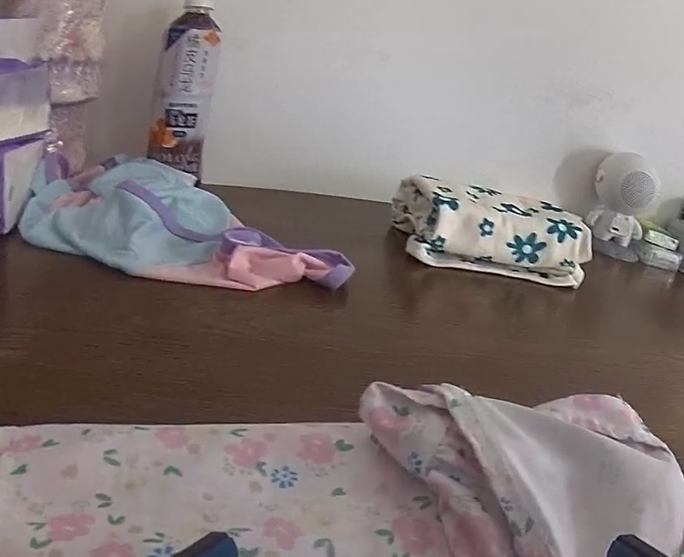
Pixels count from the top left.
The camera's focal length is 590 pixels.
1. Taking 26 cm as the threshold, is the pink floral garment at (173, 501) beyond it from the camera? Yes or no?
No
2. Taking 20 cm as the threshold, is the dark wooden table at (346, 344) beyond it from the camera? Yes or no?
Yes
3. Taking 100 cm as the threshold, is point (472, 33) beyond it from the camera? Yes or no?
No
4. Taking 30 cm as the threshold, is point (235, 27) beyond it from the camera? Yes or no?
Yes
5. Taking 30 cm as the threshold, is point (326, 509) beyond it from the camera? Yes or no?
No
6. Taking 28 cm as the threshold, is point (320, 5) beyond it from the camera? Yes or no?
Yes
